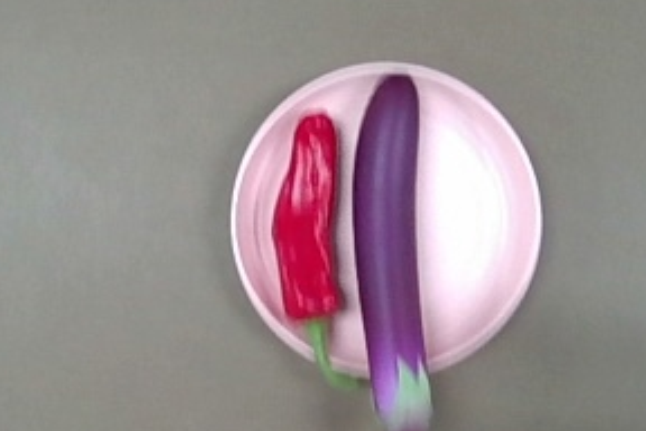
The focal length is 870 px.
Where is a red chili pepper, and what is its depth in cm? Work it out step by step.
Location: (301, 225)
Opposite edges: (300, 123), (318, 362)
Size in pixels = √((318 − 300)² + (362 − 123)²) = 240 px
Physical size ≈ 15.4 cm
Depth = focal length × physical size / size in pixels = 870 × 15.4 / 240 = 55.8 cm
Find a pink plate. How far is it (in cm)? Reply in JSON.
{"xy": [476, 212], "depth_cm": 57.7}
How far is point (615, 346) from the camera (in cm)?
58.1
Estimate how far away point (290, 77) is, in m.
0.584
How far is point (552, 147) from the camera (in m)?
0.578
